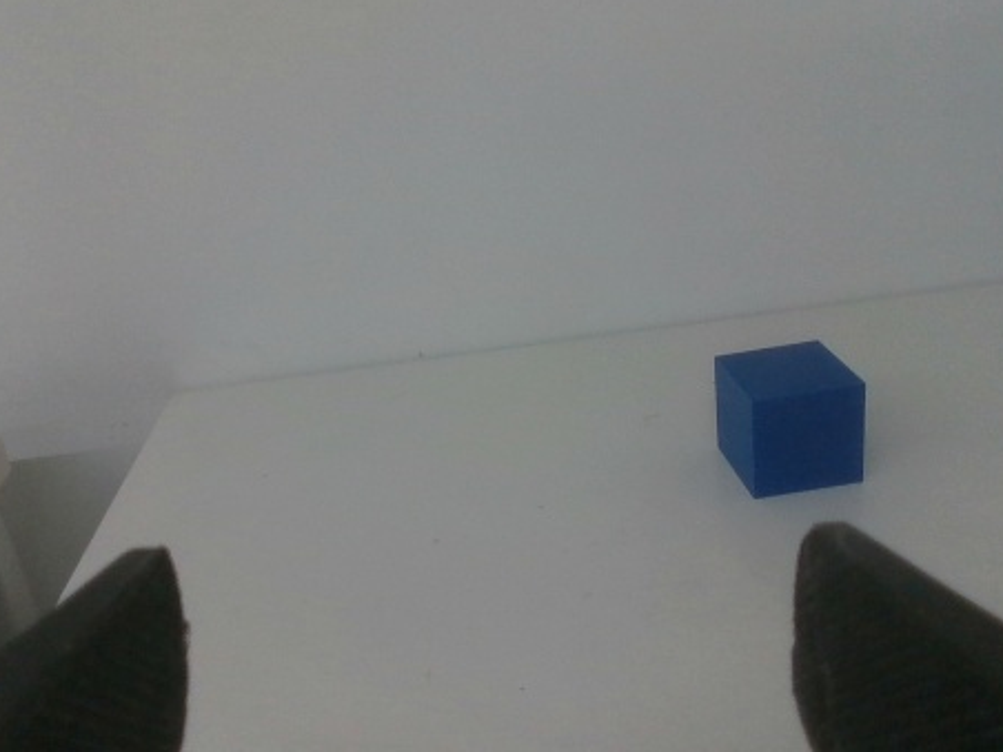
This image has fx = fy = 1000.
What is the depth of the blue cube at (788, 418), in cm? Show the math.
True span ≈ 6.5 cm
Edge pixels: (717, 430), (864, 407)
Span in the image = √((864 − 717)² + (430 − 407)²) = 149 px
Depth = focal length × true span ÷ span in the image = 1000 × 6.5 ÷ 149 = 43.6 cm
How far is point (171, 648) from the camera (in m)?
0.115
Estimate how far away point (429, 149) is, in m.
0.579
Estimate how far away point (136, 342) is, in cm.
61.8
